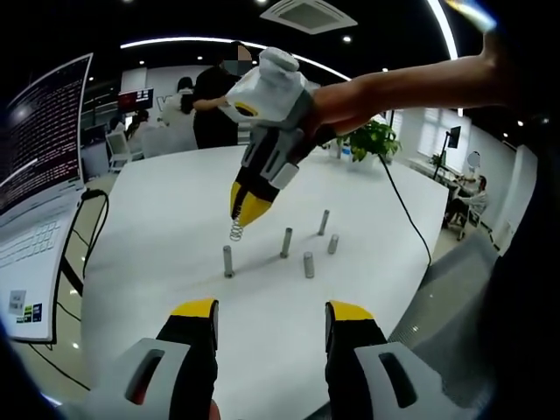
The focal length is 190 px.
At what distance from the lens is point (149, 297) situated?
0.213 meters

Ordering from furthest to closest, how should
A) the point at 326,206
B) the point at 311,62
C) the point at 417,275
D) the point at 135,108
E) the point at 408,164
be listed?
1. the point at 311,62
2. the point at 408,164
3. the point at 135,108
4. the point at 326,206
5. the point at 417,275

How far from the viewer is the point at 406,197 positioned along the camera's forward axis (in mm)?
701

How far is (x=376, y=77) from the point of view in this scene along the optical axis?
0.144 meters

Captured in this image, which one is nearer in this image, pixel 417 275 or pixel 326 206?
pixel 417 275

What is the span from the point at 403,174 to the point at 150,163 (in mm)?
1675

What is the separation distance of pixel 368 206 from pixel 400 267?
283 millimetres

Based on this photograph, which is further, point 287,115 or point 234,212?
point 234,212

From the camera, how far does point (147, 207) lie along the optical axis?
41.8 centimetres

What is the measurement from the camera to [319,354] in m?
0.179

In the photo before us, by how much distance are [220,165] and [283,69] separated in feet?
2.233

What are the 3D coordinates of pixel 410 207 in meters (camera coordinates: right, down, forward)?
(0.545, -0.042, 0.603)

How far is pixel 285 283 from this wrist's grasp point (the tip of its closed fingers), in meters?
0.167

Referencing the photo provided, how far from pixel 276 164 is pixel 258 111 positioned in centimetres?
5.8

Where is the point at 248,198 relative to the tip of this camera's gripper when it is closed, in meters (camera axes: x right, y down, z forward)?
(-0.034, -0.081, 0.089)

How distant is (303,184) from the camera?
25.59 inches

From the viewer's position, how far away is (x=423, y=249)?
0.376 m

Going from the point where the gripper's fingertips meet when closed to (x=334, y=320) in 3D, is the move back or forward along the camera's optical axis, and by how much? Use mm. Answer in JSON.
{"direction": "back", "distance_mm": 35}

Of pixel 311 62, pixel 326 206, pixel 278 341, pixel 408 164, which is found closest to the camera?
pixel 278 341

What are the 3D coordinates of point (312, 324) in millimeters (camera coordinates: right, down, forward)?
(50, 144, 218)

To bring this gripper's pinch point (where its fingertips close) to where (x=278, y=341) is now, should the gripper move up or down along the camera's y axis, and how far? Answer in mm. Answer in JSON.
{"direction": "down", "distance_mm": 95}

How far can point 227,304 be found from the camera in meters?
0.232

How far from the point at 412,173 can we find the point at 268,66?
1725mm

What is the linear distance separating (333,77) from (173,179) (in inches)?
260.74

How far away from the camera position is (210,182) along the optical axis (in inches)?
23.16

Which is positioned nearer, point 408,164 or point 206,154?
point 206,154

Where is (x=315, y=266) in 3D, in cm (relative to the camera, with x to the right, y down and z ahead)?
(7.0, 8.5, 31.5)
